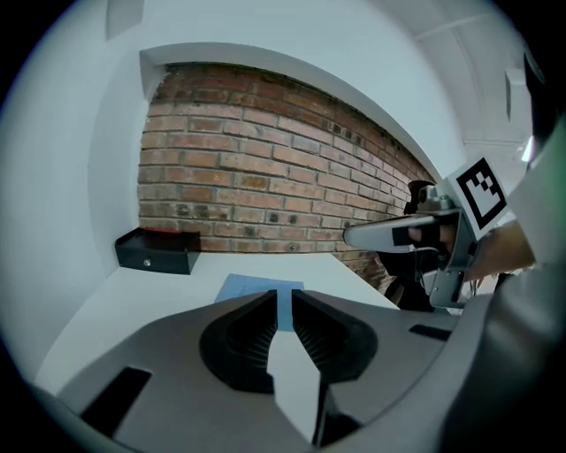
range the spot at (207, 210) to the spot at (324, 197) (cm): 45
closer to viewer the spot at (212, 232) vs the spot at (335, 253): spot at (212, 232)
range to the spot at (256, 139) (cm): 40
